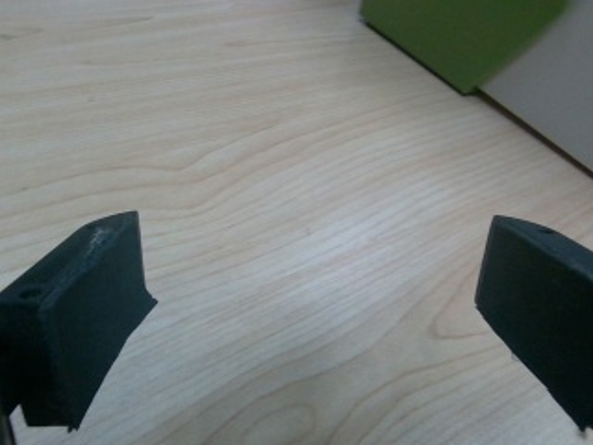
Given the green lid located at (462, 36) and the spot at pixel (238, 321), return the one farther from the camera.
The green lid located at (462, 36) is further away.
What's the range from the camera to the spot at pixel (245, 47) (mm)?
Roughly 270 millimeters.
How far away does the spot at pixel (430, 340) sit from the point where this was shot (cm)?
It's 14.8 centimeters away.
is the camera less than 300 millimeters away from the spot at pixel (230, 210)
yes
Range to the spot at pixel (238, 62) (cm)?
Depth: 25.6 centimeters.
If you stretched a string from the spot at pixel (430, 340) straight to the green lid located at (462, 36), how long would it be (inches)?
~7.7 inches
